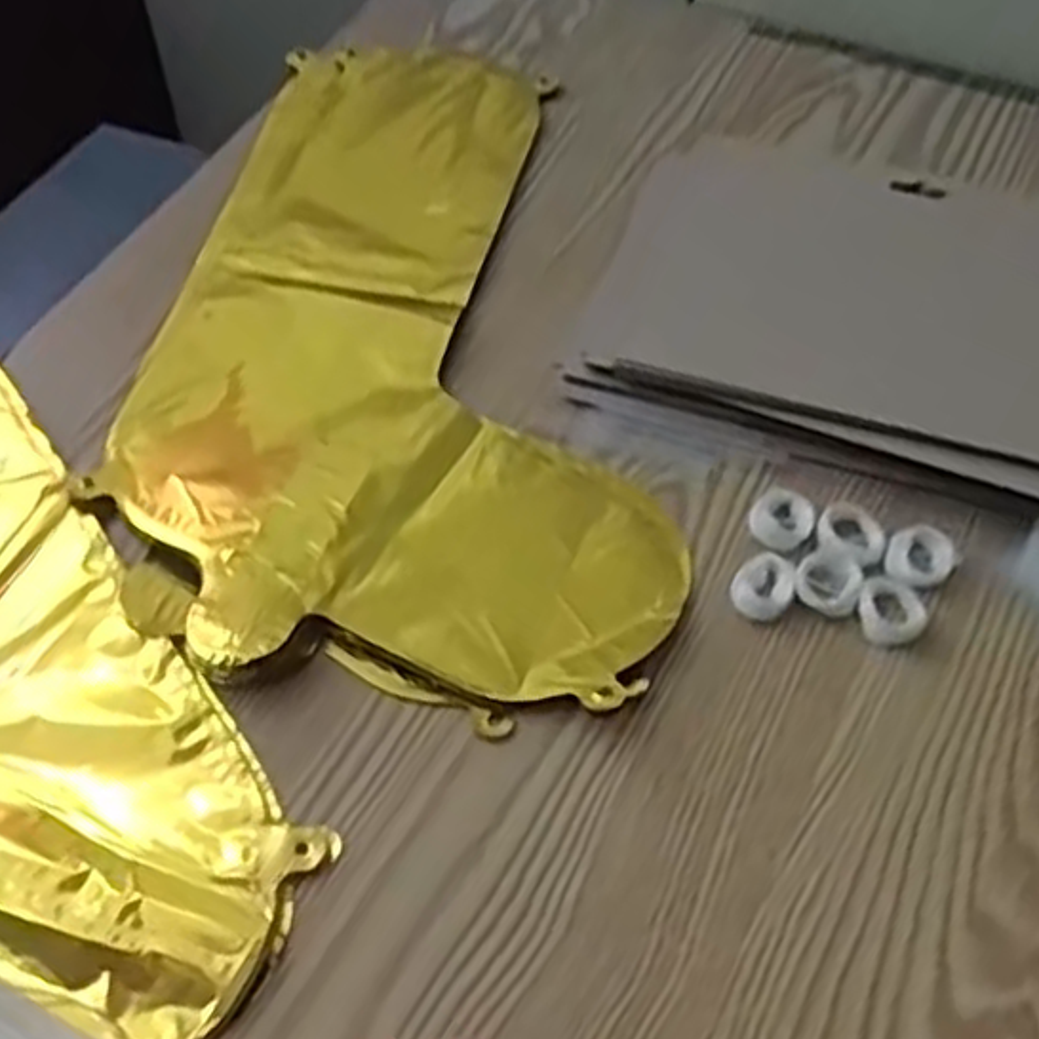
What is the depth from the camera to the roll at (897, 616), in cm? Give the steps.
Edges: (883, 574), (883, 648)
Actual size across the line of sight ~ 2.7 cm
Size in the image = 648 - 574 = 74 px
Focal length ~ 1160 px
Depth = focal length * actual size / size in the image = 1160 * 2.7 / 74 = 42.3 cm
